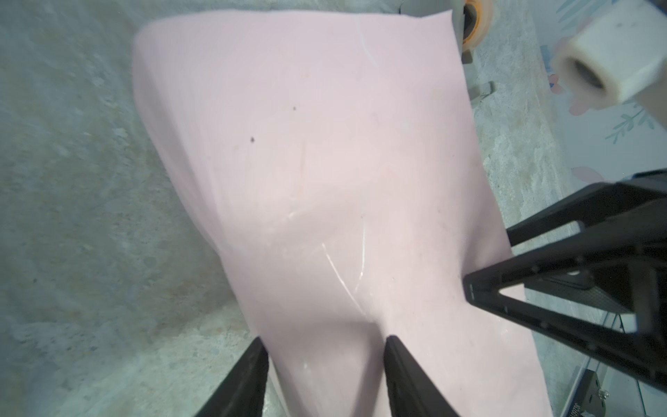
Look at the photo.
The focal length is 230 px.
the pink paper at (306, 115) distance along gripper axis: 0.8 inches
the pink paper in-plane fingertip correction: 0.2 inches left and 3.2 inches up
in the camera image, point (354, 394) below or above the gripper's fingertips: below
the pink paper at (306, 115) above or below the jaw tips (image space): above
